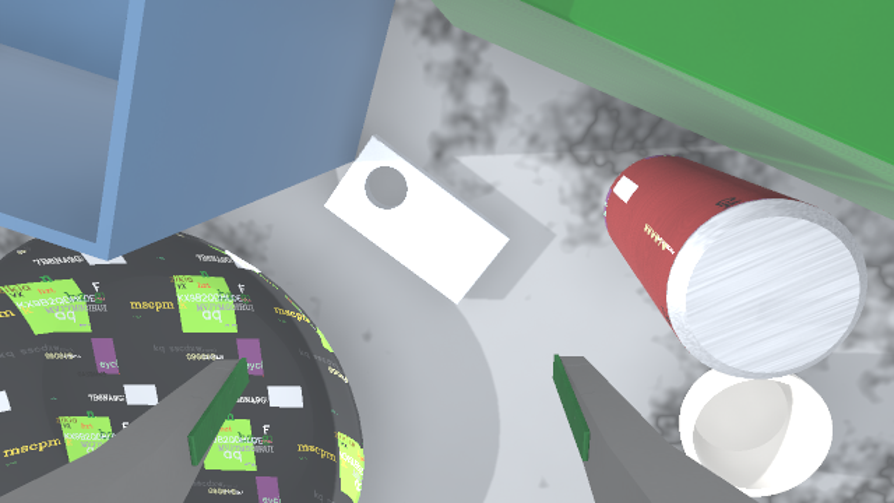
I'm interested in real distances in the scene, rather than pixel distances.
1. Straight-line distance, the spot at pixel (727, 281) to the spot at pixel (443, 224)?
15 centimeters
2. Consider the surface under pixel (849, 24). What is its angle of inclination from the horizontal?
0°
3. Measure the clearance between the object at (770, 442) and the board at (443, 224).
12 centimeters
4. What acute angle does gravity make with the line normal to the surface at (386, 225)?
0°
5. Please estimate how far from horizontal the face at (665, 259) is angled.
90°
